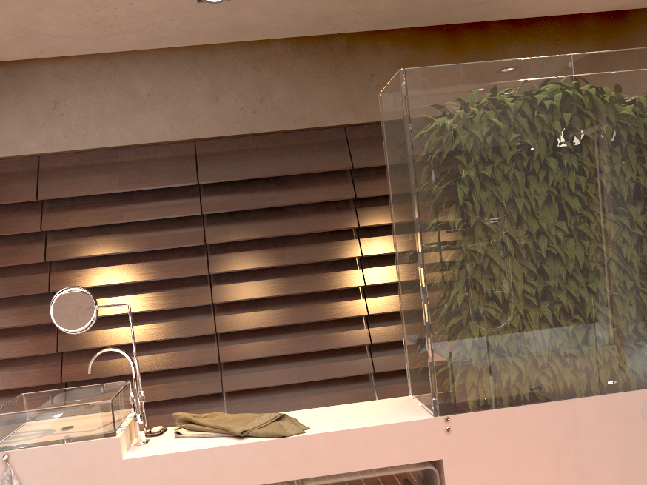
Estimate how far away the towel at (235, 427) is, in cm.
243.2
